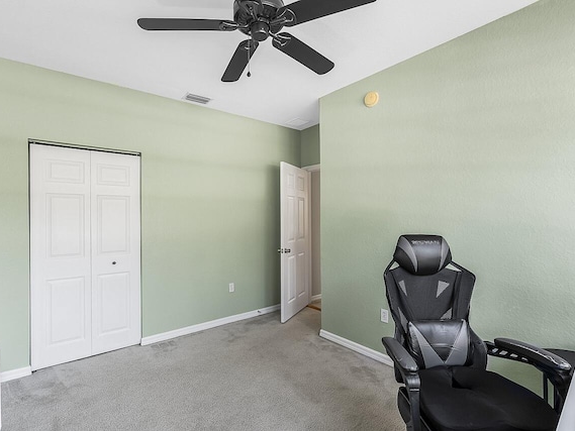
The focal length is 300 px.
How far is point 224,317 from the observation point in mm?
3783

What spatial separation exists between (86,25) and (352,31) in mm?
1898

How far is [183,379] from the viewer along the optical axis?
247 centimetres

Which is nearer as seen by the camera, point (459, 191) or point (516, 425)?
point (516, 425)

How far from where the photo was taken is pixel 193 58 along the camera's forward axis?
8.26ft

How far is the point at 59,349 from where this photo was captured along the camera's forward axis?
2672 mm

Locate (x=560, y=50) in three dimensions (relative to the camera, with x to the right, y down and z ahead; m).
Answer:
(1.68, -1.02, 1.92)

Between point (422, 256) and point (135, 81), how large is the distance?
3001 millimetres

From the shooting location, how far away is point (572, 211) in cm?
187

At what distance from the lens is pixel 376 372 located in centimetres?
260

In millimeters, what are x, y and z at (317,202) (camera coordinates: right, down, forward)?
(509, -224, 5159)

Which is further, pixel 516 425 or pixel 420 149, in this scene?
pixel 420 149

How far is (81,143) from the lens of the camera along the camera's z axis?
2.77m

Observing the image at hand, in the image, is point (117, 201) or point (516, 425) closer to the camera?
point (516, 425)

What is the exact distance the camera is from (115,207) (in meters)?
2.99

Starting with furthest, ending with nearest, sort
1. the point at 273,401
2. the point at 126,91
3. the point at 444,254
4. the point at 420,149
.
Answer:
the point at 126,91 > the point at 420,149 > the point at 273,401 > the point at 444,254

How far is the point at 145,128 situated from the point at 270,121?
5.54 ft

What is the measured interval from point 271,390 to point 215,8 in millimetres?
2749

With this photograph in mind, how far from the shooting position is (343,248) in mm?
3182

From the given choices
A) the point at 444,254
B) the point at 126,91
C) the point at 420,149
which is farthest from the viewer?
the point at 126,91

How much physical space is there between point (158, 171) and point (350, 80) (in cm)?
223

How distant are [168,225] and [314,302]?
267 centimetres

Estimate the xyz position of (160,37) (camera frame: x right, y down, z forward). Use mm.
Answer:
(-961, -1337, 2222)
